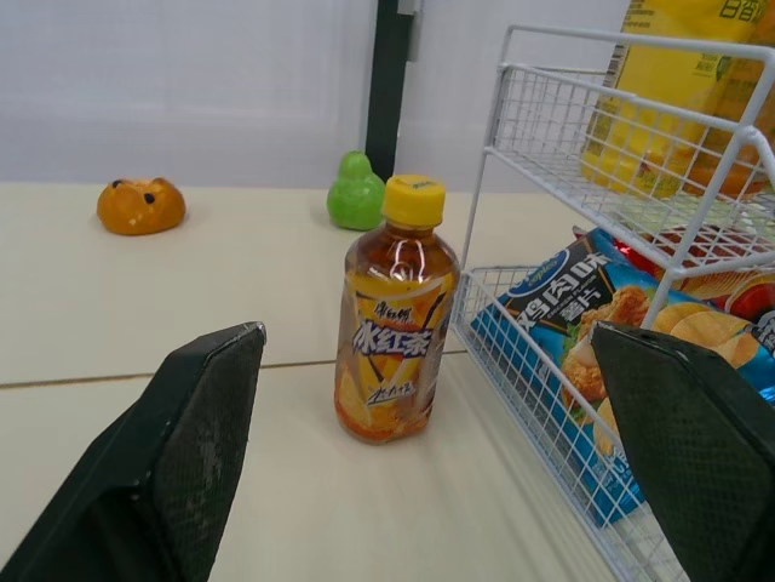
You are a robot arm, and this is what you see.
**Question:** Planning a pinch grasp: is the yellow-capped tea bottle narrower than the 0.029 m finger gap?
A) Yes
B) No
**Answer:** B

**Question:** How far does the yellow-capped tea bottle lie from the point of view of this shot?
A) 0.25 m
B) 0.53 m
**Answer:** A

